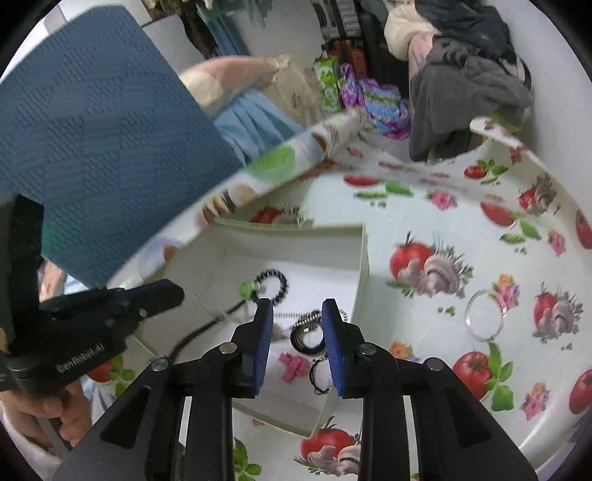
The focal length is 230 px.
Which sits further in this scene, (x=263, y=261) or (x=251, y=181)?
(x=263, y=261)

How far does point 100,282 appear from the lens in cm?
23.6

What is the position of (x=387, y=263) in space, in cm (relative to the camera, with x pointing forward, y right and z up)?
(27.4, 12.0, -2.2)

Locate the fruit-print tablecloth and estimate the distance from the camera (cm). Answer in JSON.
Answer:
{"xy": [444, 207], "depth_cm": 28.2}

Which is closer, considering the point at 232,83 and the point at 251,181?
the point at 251,181

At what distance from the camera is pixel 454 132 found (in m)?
0.50

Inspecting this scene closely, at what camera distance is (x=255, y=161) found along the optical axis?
13.54 inches

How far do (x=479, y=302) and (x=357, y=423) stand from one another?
20.8 centimetres

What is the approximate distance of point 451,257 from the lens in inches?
9.73

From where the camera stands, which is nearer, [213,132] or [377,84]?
[213,132]

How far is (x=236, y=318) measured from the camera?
0.30 meters

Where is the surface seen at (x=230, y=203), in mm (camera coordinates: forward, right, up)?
(276, -80, 55)

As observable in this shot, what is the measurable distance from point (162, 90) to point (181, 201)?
19.4 cm

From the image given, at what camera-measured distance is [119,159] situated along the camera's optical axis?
0.773ft

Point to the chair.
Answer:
(96, 130)

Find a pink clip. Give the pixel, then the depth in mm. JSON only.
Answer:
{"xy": [294, 366], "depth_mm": 241}

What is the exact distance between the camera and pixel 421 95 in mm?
536

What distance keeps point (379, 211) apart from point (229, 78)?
39.7 cm

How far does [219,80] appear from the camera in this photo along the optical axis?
0.35 m

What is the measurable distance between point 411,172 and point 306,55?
1960 millimetres
